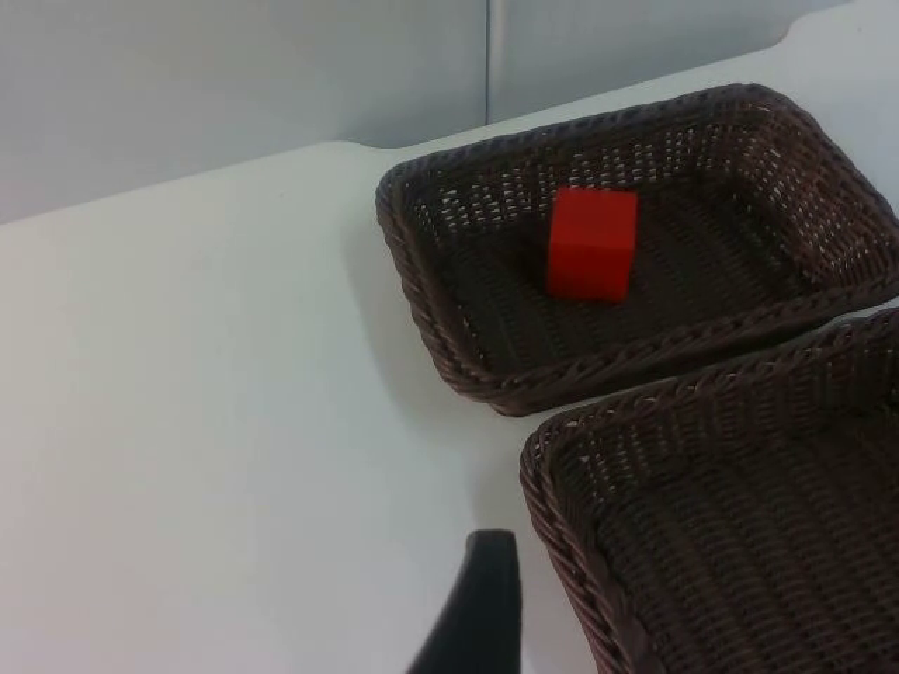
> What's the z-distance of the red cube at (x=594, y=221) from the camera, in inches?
That's 20 inches.
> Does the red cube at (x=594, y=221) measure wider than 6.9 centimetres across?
nope
